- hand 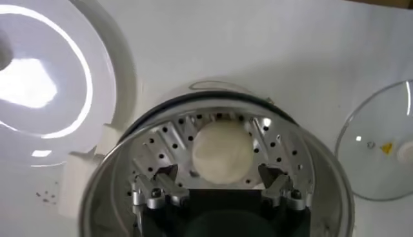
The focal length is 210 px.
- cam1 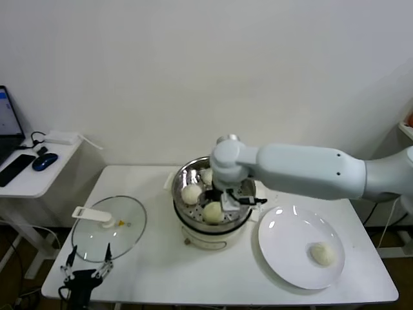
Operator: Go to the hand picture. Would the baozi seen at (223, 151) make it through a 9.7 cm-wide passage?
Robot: Yes
